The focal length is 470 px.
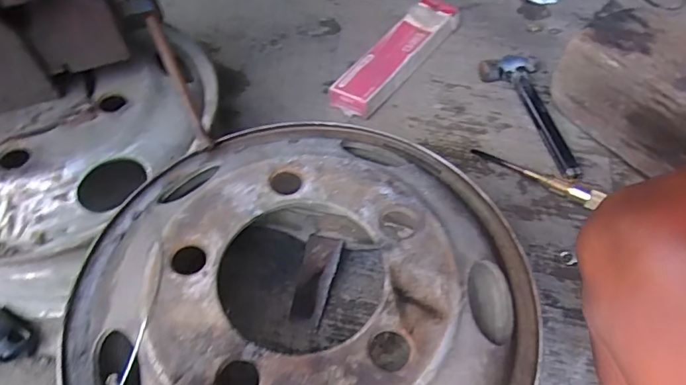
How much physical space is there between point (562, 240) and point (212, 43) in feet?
2.542

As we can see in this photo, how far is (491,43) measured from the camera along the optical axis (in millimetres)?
953

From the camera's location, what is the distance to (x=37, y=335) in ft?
2.023

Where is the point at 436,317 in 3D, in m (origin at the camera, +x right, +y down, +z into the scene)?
(0.078, 0.105, 0.397)

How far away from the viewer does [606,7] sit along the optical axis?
1058mm

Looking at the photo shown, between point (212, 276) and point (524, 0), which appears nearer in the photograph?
point (212, 276)

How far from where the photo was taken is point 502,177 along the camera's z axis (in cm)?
75.2

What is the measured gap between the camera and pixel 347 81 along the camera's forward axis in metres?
0.822

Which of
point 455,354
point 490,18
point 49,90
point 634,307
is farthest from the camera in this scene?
point 490,18

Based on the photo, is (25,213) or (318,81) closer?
(25,213)

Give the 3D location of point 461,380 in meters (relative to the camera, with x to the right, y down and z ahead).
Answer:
(0.095, 0.150, 0.376)

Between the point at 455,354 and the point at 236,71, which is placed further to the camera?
the point at 236,71

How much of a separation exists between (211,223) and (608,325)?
337 mm

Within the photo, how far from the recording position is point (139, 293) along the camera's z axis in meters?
0.416

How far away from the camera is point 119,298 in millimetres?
422

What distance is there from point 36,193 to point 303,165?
295 millimetres

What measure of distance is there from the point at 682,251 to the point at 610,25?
0.607 meters

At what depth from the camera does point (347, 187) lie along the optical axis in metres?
0.480

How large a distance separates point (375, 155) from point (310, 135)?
0.264ft

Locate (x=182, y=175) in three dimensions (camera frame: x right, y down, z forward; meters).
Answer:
(-0.186, -0.020, 0.546)

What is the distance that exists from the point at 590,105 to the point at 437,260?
50.7cm

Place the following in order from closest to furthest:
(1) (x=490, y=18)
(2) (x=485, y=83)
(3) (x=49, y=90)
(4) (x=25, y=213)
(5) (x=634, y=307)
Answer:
(5) (x=634, y=307)
(4) (x=25, y=213)
(3) (x=49, y=90)
(2) (x=485, y=83)
(1) (x=490, y=18)

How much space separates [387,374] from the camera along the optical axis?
368mm
